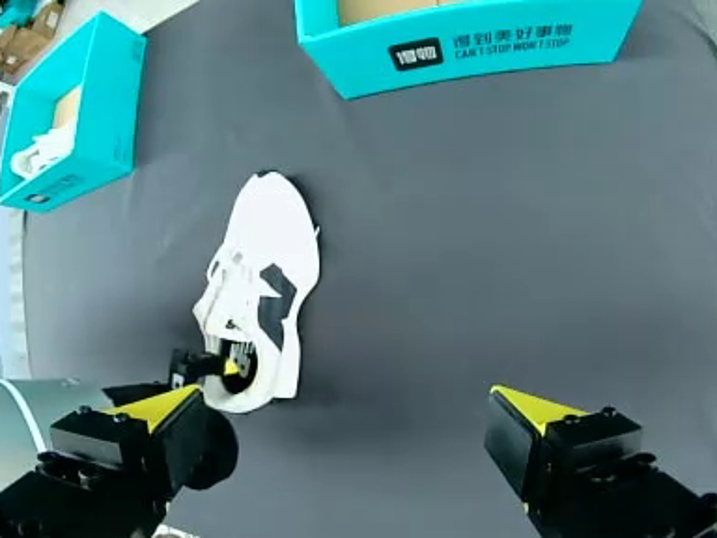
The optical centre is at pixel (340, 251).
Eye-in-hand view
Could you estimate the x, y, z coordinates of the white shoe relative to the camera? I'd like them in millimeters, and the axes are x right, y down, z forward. (-95, 28, 436)
